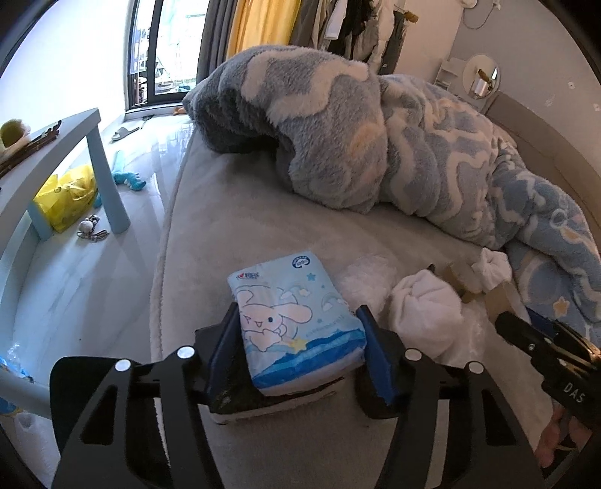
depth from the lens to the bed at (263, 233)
Roughly 189mm
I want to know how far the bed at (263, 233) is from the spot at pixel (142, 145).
Roughly 1444mm
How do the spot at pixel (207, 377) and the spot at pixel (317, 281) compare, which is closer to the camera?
The spot at pixel (207, 377)
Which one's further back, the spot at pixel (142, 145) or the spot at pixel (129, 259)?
The spot at pixel (142, 145)
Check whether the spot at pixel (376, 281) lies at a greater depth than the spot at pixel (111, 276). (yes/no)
No
